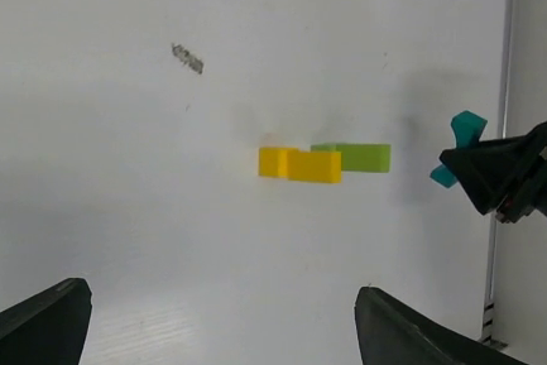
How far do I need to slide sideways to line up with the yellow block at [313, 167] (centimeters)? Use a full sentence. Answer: Lining my fingers up with the yellow block at [313, 167] takes a sideways move of 6.4 centimetres to the right.
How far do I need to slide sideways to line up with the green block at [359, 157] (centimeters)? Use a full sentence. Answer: Lining my fingers up with the green block at [359, 157] takes a sideways move of 11.1 centimetres to the right.
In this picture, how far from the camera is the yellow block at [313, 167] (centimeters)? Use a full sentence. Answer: The depth of the yellow block at [313, 167] is 40.4 centimetres.
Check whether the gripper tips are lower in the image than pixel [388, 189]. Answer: Yes.
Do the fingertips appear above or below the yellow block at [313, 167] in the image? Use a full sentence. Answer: In the image, the fingertips are below the yellow block at [313, 167].
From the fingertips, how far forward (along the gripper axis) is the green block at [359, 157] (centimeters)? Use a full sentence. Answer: Counting only the direction the gripper points, the green block at [359, 157] is ahead of the jaw tips by 26.0 centimetres.
